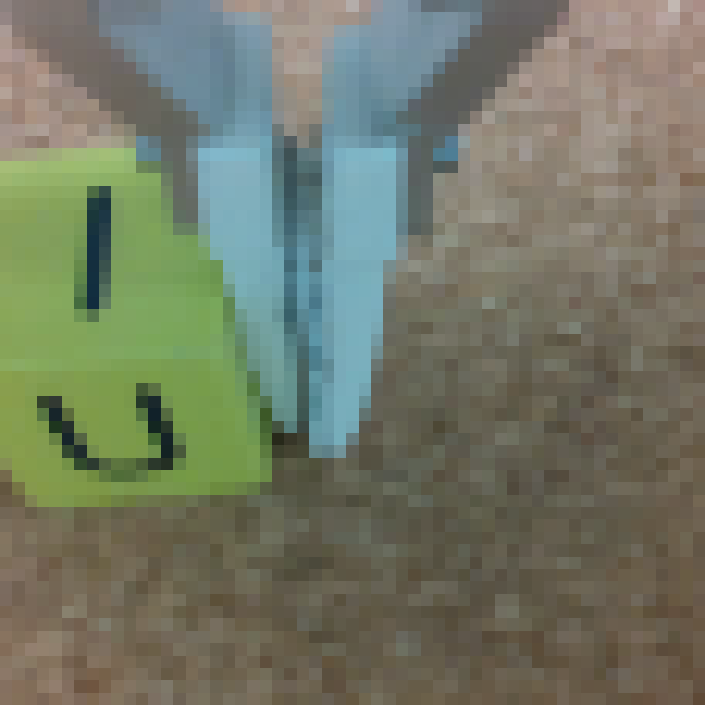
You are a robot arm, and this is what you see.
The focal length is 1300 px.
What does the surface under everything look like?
A speckled brown surface, like carpet or cork
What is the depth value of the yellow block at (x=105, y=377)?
6.7 inches
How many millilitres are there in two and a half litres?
There are 2,500 millilitres in two and a half litres.
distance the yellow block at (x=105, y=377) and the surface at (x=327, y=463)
1.4 inches
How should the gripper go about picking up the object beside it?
Open the jaws, line them up over the green object, and close them gently on its sides.
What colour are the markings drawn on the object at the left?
Black or very dark blue
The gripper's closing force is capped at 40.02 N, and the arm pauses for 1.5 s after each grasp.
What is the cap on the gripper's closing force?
40.02 N
